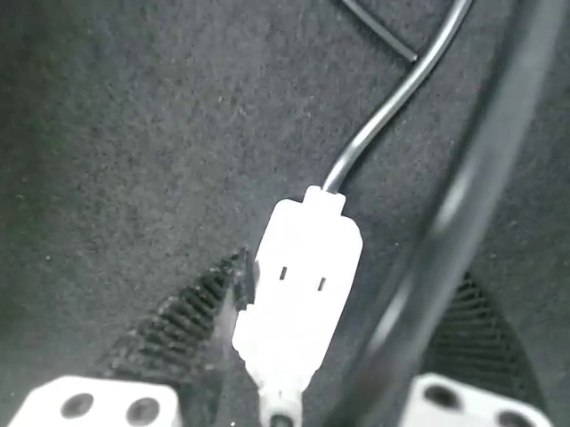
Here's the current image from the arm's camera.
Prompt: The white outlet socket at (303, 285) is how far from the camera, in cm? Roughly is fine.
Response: 12 cm.

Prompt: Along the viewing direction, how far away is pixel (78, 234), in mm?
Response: 140 mm.

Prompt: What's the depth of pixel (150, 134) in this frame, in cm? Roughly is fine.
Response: 13 cm.

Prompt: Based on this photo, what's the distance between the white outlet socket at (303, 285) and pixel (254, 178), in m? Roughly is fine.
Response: 0.04 m.

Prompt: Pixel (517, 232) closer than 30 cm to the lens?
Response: Yes.

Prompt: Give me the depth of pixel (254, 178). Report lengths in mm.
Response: 131 mm.

